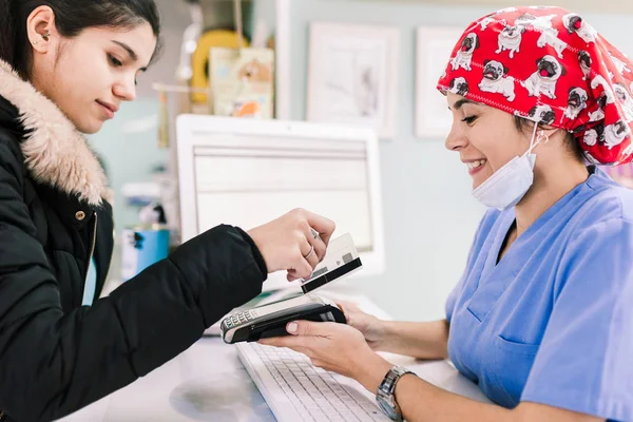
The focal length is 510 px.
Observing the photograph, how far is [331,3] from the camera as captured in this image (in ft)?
5.70

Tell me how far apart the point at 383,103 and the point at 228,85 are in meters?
0.54

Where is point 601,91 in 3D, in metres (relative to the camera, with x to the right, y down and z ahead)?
(0.42, -0.17, 0.75)

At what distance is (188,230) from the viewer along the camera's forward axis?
3.79ft

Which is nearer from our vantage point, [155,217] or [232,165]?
[232,165]

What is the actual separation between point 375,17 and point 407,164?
1.70ft

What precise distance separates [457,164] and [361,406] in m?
1.27

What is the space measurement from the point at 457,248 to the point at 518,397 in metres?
1.15

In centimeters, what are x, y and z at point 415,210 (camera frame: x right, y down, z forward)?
(36, 0, 186)

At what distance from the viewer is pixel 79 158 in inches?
28.5

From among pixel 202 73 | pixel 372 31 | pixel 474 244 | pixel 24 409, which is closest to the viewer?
pixel 24 409

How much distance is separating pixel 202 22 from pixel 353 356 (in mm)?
2948

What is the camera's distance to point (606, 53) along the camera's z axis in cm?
77

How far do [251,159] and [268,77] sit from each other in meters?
0.47

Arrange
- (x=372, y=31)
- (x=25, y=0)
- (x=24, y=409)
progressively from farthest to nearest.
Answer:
(x=372, y=31) > (x=25, y=0) > (x=24, y=409)

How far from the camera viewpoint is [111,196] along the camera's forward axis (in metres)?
0.87

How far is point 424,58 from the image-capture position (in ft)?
5.86

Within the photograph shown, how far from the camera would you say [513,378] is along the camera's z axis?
2.54 feet

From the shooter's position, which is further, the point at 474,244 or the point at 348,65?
the point at 348,65

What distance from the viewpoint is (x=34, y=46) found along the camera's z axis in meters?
0.73

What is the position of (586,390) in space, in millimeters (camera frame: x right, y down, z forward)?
(320, 213, 610)

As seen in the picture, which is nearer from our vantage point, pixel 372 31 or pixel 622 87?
pixel 622 87

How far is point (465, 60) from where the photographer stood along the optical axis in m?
0.84
